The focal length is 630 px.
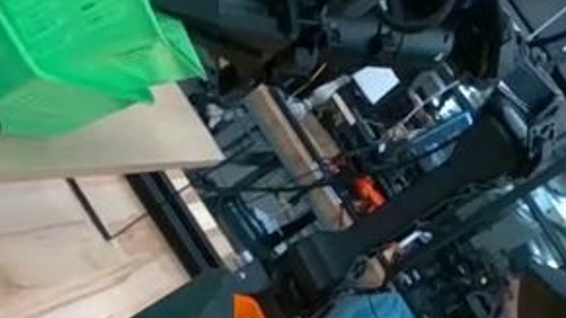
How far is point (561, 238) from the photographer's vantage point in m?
3.594

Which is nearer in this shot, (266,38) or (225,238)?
(266,38)

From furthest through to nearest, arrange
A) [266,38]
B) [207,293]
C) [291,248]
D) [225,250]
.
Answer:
1. [225,250]
2. [291,248]
3. [266,38]
4. [207,293]

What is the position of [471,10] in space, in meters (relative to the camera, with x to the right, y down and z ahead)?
(0.130, -0.102, 0.432)

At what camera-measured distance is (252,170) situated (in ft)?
11.431

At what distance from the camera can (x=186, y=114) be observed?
0.628m

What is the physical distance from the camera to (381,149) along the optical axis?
250.6 cm

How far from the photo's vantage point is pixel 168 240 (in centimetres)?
79.9

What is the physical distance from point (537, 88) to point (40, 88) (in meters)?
0.488

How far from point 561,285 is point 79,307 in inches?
20.65

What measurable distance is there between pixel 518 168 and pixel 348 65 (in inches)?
12.93

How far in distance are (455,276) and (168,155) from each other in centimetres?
271.9

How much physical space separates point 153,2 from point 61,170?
105 millimetres

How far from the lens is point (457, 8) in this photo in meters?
0.421

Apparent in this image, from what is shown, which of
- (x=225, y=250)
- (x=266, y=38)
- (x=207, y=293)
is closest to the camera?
(x=207, y=293)

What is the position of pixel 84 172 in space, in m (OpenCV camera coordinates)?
(-0.118, 0.009, 0.385)

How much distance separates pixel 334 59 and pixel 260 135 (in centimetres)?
202.4

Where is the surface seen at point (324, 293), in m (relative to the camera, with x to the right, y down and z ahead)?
(0.051, 0.160, 0.743)

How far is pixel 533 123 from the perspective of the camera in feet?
2.062

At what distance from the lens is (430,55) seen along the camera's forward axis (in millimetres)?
430

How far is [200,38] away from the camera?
1.190ft

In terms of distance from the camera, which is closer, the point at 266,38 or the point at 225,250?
the point at 266,38

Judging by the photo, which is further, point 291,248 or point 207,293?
point 291,248
